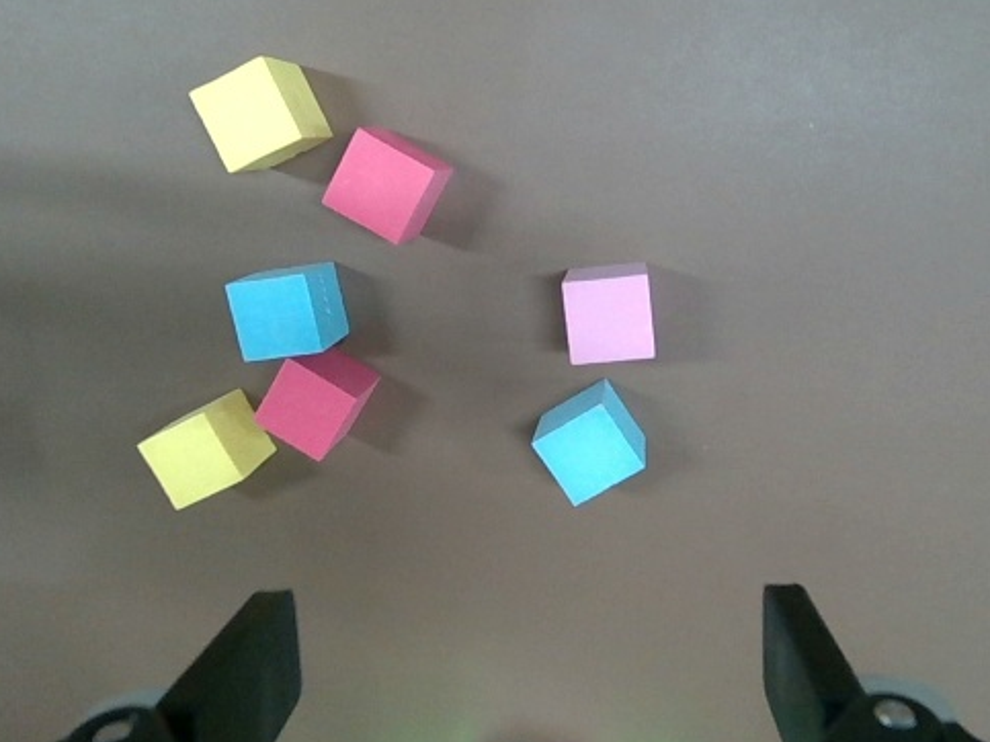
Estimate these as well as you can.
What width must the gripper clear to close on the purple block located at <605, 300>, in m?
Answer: From the image, the width of the purple block located at <605, 300> is estimated at 0.058 metres.
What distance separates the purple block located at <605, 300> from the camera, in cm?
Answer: Looking through the camera, the purple block located at <605, 300> is about 54.7 centimetres away.
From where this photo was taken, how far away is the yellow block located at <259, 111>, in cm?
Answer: From the lens, the yellow block located at <259, 111> is about 53.7 centimetres away.
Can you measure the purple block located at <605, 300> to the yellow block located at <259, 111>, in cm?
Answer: The distance of the purple block located at <605, 300> from the yellow block located at <259, 111> is about 26.9 centimetres.
